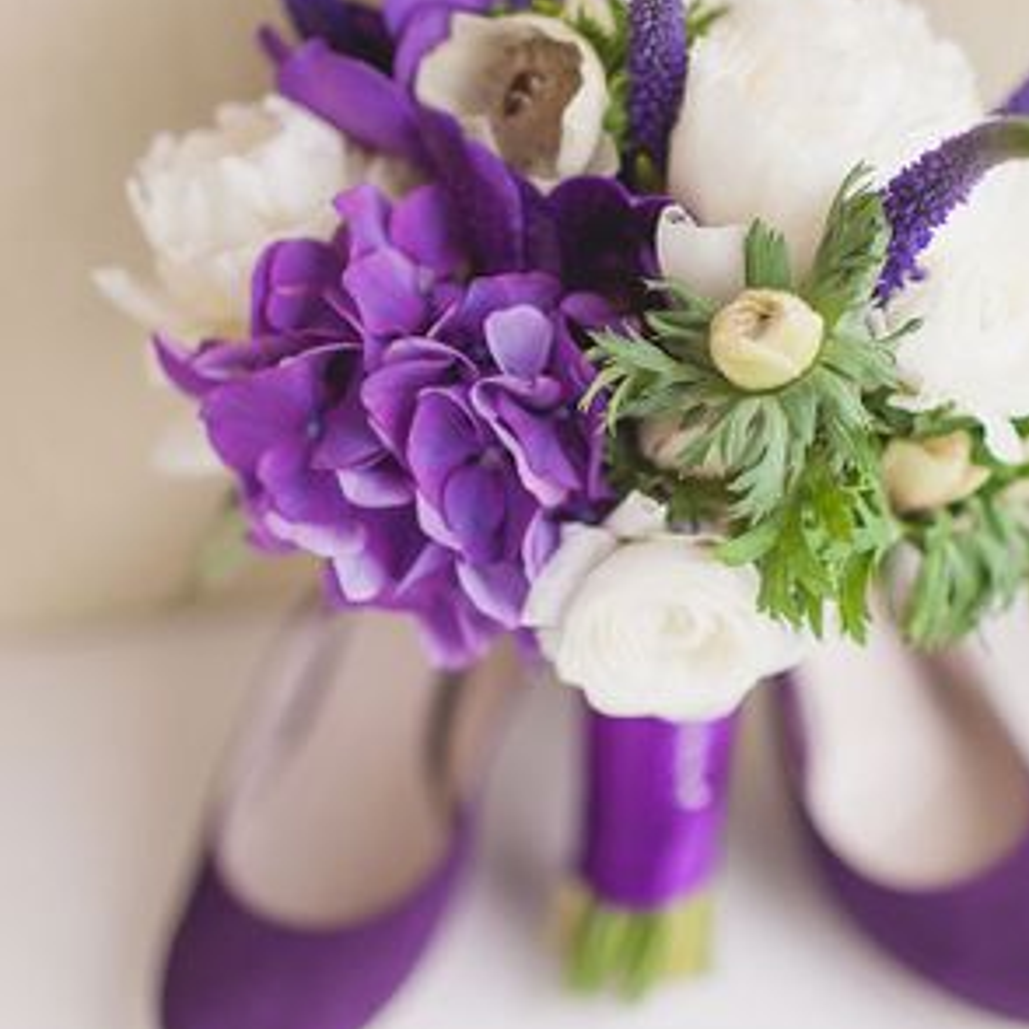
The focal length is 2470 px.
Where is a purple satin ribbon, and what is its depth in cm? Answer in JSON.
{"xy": [652, 806], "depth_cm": 75.7}
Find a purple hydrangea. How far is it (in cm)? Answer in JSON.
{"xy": [425, 393], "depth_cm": 60.4}
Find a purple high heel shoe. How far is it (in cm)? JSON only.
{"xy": [323, 852], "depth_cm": 82.7}
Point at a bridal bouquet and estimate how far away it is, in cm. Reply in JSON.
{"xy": [628, 320], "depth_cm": 61.4}
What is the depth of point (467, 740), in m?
0.847
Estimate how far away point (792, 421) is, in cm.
57.9
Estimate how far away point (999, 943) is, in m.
0.781
